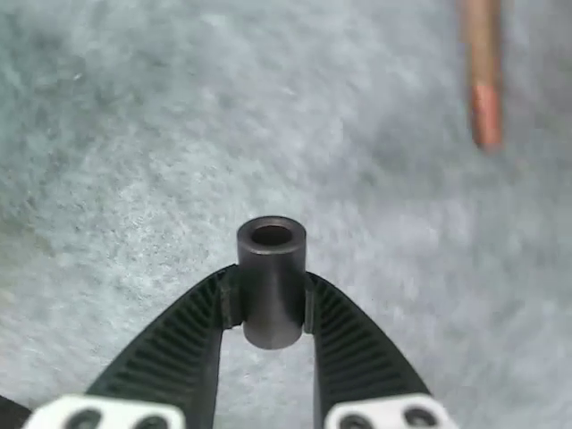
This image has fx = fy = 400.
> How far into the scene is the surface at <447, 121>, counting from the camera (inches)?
I'd estimate 6.3 in.
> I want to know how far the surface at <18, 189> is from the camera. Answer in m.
About 0.179 m.
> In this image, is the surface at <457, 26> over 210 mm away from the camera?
No.
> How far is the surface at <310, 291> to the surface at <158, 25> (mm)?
They're about 108 mm apart.
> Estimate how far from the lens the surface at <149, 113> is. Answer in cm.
16.1 cm.
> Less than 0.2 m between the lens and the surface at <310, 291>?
Yes.
